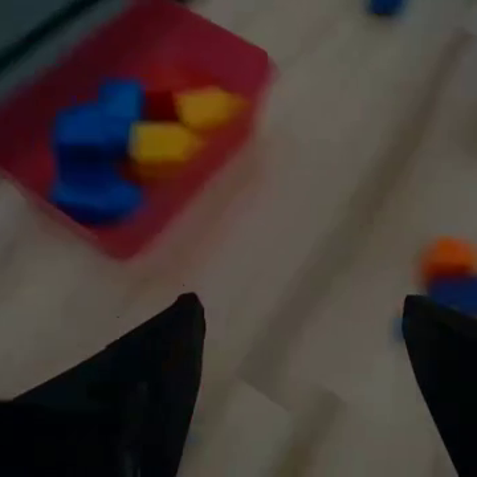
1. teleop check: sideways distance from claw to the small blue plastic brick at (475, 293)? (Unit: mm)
right by 135 millimeters
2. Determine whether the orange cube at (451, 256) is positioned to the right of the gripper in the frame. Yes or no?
yes
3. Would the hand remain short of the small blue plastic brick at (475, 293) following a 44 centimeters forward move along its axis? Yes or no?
no
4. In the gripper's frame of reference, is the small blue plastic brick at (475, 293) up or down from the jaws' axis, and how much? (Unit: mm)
down by 83 millimeters
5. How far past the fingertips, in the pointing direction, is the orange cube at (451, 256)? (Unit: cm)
18.0 centimeters
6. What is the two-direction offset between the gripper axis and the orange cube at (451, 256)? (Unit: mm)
right by 115 millimeters, down by 55 millimeters
